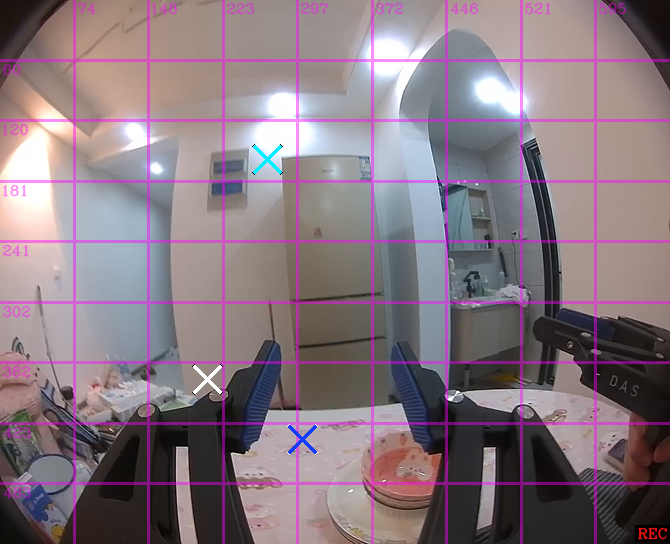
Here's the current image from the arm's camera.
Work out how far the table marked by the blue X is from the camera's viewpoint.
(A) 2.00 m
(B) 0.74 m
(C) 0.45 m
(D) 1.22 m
C

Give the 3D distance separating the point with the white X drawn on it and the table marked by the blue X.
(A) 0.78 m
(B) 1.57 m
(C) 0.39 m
B

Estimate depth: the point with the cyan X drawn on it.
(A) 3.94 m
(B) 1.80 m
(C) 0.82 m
B

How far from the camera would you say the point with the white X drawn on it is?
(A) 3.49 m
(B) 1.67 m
B

